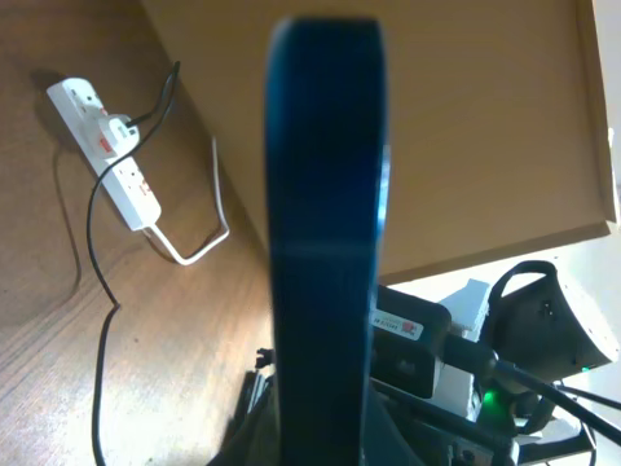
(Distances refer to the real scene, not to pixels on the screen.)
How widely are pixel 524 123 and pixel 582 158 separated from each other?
0.15 m

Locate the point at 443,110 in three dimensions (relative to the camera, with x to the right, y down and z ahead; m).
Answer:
(0.270, -0.249, 0.842)

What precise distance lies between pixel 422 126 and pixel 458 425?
29.44 inches

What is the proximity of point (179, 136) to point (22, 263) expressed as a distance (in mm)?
452

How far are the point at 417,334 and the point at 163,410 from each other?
468 millimetres

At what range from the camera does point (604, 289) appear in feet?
8.22

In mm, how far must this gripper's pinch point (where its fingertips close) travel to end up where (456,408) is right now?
139

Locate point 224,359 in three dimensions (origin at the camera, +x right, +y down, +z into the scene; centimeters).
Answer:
(-14.4, 21.3, 71.3)

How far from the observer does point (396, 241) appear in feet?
3.17

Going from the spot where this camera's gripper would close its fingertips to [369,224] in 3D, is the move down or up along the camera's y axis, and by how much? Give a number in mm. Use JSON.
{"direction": "up", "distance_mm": 35}

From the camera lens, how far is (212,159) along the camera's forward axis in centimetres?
92.6

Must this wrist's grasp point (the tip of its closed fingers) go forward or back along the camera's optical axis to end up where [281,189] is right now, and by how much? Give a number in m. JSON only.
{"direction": "back", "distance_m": 0.047}

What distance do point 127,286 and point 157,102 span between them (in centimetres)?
38.3

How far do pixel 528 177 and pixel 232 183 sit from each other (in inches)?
25.82

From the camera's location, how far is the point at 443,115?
0.85 m

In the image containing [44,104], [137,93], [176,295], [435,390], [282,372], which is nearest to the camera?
[282,372]

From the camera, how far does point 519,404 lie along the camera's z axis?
0.26 metres

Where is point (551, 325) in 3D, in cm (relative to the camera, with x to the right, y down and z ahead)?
(13.4, 5.1, 22.6)

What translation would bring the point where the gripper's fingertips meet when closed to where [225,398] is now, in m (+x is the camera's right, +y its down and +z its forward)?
(-0.139, 0.232, 0.585)

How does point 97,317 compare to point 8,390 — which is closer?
point 8,390

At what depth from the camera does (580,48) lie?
0.77 meters

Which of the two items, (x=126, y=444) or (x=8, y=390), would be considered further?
(x=126, y=444)

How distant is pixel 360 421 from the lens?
0.06 metres

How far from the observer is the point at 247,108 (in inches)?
35.88

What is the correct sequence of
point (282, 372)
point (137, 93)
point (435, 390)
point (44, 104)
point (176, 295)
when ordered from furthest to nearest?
point (137, 93)
point (176, 295)
point (44, 104)
point (435, 390)
point (282, 372)

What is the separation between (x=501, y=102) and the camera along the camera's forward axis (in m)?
0.82

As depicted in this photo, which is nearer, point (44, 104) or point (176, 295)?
point (44, 104)
